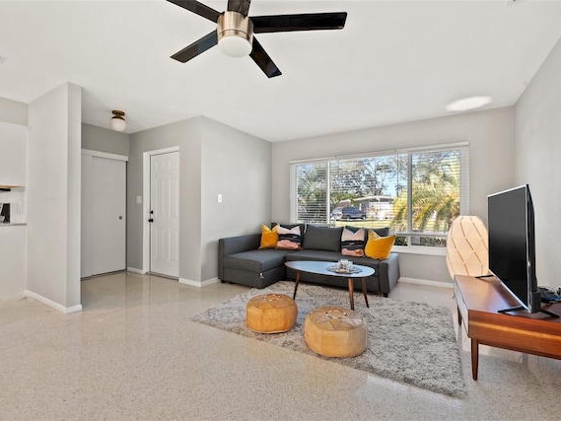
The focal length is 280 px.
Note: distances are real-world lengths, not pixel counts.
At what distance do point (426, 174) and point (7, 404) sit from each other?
16.2ft

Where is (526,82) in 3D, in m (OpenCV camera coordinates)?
(2.65, -1.38, 3.06)

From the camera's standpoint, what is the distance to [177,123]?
4423 mm

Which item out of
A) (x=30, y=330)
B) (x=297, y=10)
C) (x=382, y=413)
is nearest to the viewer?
(x=382, y=413)

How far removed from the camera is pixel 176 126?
4.43 metres

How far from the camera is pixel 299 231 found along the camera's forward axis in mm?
4958

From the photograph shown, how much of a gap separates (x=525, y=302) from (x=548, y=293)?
0.57m

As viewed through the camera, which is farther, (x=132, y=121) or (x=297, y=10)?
(x=132, y=121)

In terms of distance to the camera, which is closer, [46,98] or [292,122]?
[46,98]

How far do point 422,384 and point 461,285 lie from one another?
990 mm

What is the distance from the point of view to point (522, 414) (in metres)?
1.58

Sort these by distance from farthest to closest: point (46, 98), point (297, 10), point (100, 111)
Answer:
point (100, 111) > point (46, 98) > point (297, 10)

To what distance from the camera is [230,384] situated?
6.05ft

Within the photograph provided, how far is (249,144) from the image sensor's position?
17.0ft

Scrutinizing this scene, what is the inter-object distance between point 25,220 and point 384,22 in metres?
4.60

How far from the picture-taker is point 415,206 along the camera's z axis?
4394mm

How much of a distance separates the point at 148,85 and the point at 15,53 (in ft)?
3.56

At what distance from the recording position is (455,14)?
2.02m

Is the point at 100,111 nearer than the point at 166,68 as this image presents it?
No

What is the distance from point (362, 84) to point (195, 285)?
3.42 meters

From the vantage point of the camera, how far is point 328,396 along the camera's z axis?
1719 mm

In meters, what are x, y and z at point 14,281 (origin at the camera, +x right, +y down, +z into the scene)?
(-3.34, 0.89, 3.56)

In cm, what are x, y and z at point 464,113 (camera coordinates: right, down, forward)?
(261, -137, 403)
